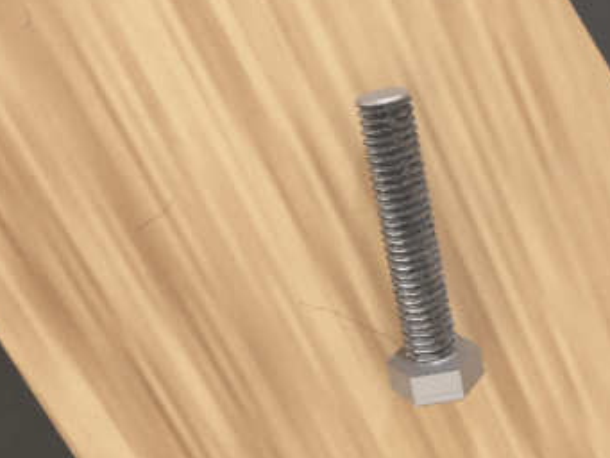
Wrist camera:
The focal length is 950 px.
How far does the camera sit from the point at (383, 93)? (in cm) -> approximately 19.3 cm
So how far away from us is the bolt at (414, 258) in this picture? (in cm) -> approximately 20.0 cm
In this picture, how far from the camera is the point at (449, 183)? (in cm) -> approximately 20.8 cm
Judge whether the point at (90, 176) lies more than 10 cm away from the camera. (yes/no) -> yes
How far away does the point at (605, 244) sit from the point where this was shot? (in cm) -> approximately 21.0 cm
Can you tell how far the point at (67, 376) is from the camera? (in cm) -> approximately 23.3 cm
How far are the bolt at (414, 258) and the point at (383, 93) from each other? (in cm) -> approximately 3.5 cm
